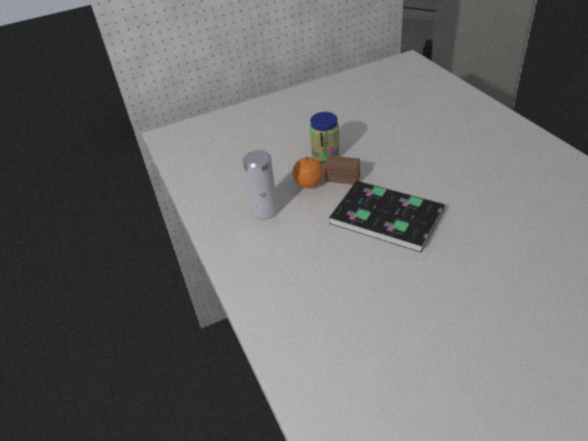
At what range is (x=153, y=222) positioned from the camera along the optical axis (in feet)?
8.059

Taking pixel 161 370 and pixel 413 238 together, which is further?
pixel 161 370

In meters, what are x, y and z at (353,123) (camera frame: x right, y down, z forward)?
(0.143, -0.234, 1.272)

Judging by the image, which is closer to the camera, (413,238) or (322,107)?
(413,238)

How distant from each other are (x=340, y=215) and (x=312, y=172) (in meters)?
0.115

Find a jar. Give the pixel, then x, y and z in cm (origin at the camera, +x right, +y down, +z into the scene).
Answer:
(324,136), at (6.5, -17.7, 110.9)

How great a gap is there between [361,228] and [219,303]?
42.57 inches

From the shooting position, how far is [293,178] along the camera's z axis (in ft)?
3.709

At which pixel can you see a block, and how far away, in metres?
(342, 169), 1.078 metres

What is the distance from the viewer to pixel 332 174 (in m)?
1.093

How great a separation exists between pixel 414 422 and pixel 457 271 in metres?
0.289

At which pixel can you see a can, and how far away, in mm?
(260, 184), 978 mm

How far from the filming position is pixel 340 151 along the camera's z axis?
1.191 metres

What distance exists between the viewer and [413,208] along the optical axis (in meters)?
1.003

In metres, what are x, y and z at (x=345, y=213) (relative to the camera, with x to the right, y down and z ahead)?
(0.099, -0.013, 1.009)

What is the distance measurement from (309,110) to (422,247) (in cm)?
54.6

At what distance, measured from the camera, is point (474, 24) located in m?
2.047

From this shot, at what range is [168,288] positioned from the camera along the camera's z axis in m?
2.145

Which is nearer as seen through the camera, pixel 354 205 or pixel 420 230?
pixel 420 230

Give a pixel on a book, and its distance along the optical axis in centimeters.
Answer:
(388, 215), 99.4 centimeters

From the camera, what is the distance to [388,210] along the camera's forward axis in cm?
100.4
